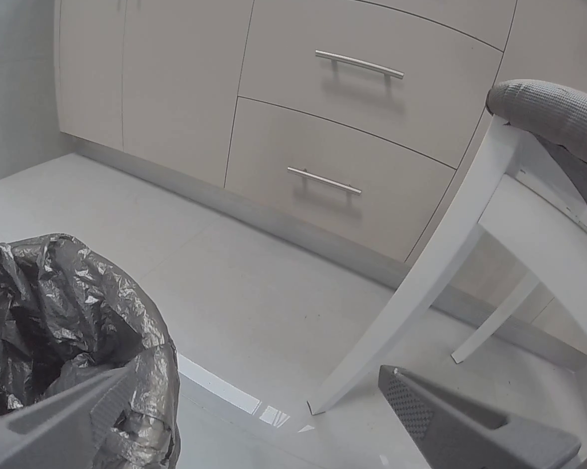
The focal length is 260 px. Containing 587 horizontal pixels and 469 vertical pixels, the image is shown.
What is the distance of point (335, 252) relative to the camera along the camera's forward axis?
0.684 metres

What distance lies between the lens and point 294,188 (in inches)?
22.23

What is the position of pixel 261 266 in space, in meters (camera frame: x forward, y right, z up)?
(0.599, -0.074, -0.074)

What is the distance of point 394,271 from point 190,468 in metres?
0.593

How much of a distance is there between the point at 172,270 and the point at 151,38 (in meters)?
0.563

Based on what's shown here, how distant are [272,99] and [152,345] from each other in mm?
489

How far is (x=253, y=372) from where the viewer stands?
15.08 inches

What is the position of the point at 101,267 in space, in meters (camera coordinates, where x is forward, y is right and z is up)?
(0.158, -0.141, -0.024)

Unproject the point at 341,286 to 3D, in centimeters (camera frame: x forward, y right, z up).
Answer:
(62.3, 11.7, -12.4)

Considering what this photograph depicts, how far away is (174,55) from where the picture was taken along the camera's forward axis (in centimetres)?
48.3

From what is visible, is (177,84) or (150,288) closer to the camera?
(150,288)

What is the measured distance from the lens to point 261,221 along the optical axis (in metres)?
0.712

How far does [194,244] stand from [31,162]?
79.6 centimetres

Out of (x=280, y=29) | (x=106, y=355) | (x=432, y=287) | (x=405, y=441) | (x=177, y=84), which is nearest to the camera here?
(x=106, y=355)

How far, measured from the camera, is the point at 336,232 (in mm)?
585

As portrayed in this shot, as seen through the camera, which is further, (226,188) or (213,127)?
(226,188)

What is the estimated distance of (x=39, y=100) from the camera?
22.97 inches

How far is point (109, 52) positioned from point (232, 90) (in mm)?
428

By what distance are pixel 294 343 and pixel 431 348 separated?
0.324m

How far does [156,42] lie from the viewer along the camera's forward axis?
1.562 feet

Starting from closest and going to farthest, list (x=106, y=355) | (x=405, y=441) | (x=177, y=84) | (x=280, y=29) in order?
(x=106, y=355), (x=405, y=441), (x=280, y=29), (x=177, y=84)

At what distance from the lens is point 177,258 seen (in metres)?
0.538

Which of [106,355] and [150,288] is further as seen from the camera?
[150,288]
